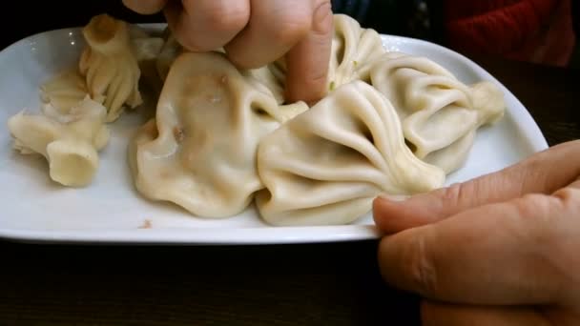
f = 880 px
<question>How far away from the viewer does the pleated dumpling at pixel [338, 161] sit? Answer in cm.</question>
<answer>roughly 39.3 cm</answer>
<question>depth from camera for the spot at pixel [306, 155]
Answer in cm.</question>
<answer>roughly 39.0 cm</answer>
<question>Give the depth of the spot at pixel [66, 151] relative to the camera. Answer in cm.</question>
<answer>roughly 38.1 cm</answer>
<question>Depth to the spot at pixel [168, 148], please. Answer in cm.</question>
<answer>roughly 40.1 cm</answer>
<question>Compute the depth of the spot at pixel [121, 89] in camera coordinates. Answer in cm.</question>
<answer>roughly 43.3 cm</answer>
